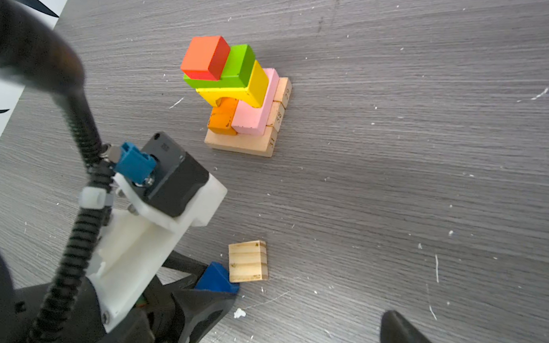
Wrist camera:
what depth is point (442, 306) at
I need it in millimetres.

179

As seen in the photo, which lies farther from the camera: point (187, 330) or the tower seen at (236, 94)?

tower seen at (236, 94)

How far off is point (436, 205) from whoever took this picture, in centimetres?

19.9

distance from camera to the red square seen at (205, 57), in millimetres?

208

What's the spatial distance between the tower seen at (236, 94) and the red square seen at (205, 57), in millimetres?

39

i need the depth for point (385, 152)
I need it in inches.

8.8

